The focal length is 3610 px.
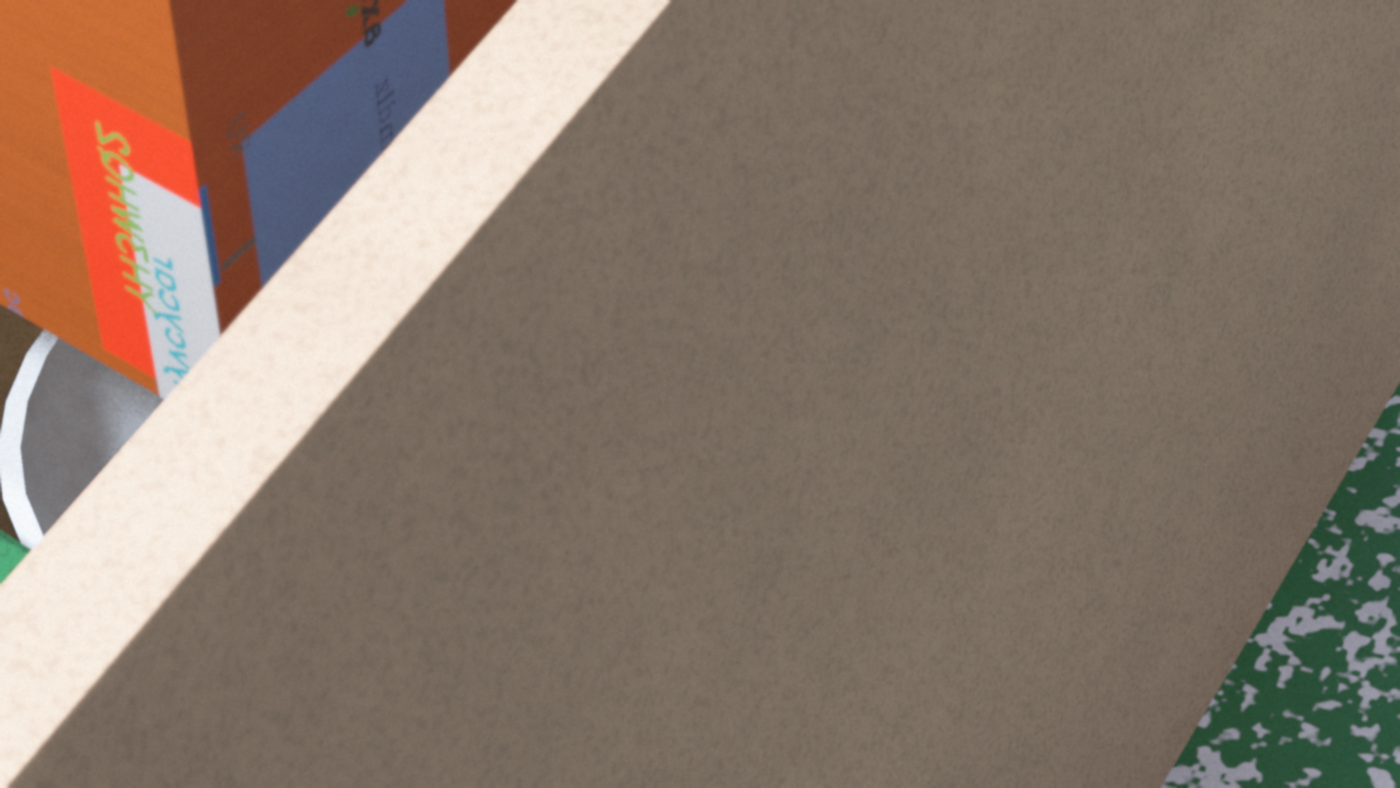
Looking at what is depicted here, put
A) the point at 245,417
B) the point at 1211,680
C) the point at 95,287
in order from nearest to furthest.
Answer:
the point at 245,417
the point at 95,287
the point at 1211,680

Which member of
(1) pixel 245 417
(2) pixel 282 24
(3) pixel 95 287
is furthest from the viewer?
(3) pixel 95 287

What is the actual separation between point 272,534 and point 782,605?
0.108 metres

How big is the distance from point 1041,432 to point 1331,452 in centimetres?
13.0

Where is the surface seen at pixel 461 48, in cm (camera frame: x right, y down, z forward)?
(-2.7, -3.9, 40.5)

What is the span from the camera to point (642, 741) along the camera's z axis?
1.250 ft

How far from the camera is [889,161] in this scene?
1.296 feet

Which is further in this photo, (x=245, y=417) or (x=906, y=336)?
(x=906, y=336)

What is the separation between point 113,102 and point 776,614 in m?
0.093

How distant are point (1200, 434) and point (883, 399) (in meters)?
0.115

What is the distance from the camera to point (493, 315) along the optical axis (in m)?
0.328

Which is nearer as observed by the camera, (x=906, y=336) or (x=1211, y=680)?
(x=906, y=336)

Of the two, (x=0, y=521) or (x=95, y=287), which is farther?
(x=0, y=521)

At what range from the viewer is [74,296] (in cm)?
40.4

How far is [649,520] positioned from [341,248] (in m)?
0.059

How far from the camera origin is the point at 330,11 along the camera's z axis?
1.244 ft

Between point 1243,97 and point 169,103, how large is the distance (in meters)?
0.179

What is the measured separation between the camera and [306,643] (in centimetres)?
31.6

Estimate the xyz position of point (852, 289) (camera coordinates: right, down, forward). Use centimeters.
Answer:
(1.7, -1.1, 39.6)

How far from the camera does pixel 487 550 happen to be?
1.114ft

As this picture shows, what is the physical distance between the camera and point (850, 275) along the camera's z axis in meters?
0.394

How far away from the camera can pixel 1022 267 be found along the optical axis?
438 mm

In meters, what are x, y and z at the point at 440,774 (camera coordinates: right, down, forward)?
(-0.025, 0.036, 0.344)
